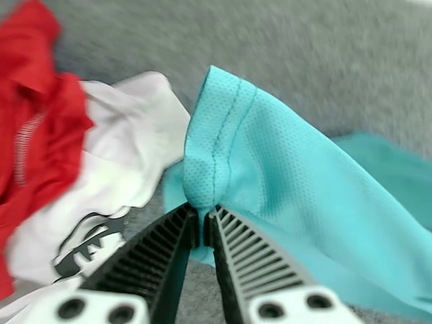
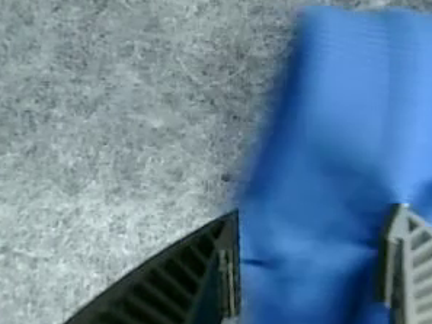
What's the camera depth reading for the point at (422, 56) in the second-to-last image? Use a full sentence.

The range from the camera to the point at (422, 56) in the second-to-last image is 14.2 inches.

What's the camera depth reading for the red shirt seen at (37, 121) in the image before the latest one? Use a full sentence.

The depth of the red shirt seen at (37, 121) in the image before the latest one is 10.1 inches.

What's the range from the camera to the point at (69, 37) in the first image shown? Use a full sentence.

The point at (69, 37) in the first image shown appears at a camera distance of 12.9 inches.

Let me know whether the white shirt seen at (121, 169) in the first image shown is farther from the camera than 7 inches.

yes

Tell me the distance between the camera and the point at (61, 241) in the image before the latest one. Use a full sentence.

The photo places the point at (61, 241) in the image before the latest one at a depth of 10.6 inches.

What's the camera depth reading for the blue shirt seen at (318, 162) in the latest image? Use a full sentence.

The depth of the blue shirt seen at (318, 162) in the latest image is 5.1 inches.

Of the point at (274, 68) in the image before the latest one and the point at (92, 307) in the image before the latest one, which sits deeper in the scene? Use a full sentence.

Of the pair the point at (274, 68) in the image before the latest one and the point at (92, 307) in the image before the latest one, the one farther out is the point at (274, 68) in the image before the latest one.

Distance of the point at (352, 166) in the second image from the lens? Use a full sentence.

The distance between the lens and the point at (352, 166) in the second image is 5.0 inches.

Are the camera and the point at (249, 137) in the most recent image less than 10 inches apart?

yes

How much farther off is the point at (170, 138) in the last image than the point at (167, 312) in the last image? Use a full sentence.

With the point at (167, 312) in the last image set to zero depth, the point at (170, 138) in the last image sits at 1.4 inches.

